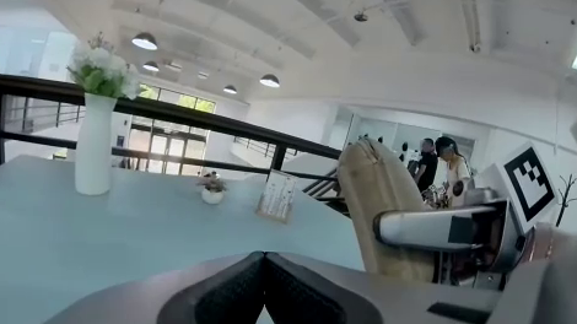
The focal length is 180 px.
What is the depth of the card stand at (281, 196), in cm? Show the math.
Physical size ≈ 9.7 cm
Opposite edges: (263, 190), (293, 201)
Size in the image = √((293 − 263)² + (201 − 190)²) = 32 px
Distance from the camera = focal length × physical size ÷ size in the image = 180 × 9.7 ÷ 32 = 54.6 cm
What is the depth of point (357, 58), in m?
3.81
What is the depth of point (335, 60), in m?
4.25
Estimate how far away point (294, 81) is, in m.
5.29
